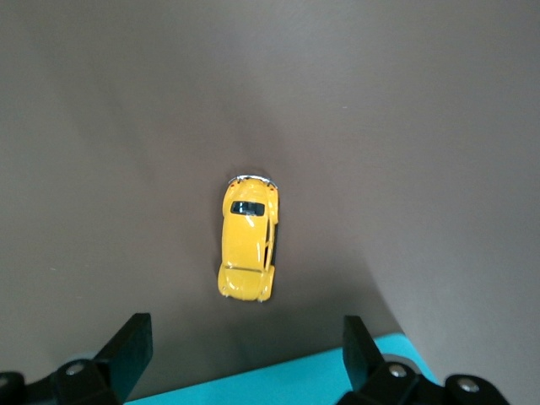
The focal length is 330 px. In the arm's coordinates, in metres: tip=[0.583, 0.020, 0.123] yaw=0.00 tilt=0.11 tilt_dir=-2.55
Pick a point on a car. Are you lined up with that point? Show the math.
Car: pixel (246, 240)
Where the gripper would land: (269, 255)
Offset right in the picture ≈ -0.017 m
Offset up in the picture ≈ 0.014 m
Picture right, in the arm's axes = (cos(yaw), sin(yaw)) = (cos(0.00), sin(0.00)) = (1.000, 0.000)
Picture up, in the arm's axes = (-sin(yaw), cos(yaw)) = (0.000, 1.000)
Move = offset right · picture right + offset up · picture up = -0.017 · (1.000, 0.000) + 0.014 · (0.000, 1.000) = (-0.017, 0.014) m
Goal = tip + move = (0.583, 0.020) + (-0.017, 0.014) = (0.566, 0.034) m
Distance to move = √((-0.017)² + 0.014²) = 0.022 m
Lined up (within 0.02 m)? 0.022 ≥ 0.02, so no
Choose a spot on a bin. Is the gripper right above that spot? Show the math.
Bin: pixel (288, 380)
Where the gripper would land: (269, 255)
Offset right in the picture ≈ 0.015 m
Offset up in the picture ≈ -0.118 m
Picture right, in the arm's axes = (cos(yaw), sin(yaw)) = (cos(0.00), sin(0.00)) = (1.000, 0.000)
Picture up, in the arm's axes = (-sin(yaw), cos(yaw)) = (0.000, 1.000)
Move = offset right · picture right + offset up · picture up = 0.015 · (1.000, 0.000) + (-0.118) · (0.000, 1.000) = (0.015, -0.118) m
Goal = tip + move = (0.583, 0.020) + (0.015, -0.118) = (0.598, -0.098) m
Distance to move = √(0.015² + (-0.118)²) = 0.119 m
Lined up (within 0.02 m)? 0.119 ≥ 0.02, so no
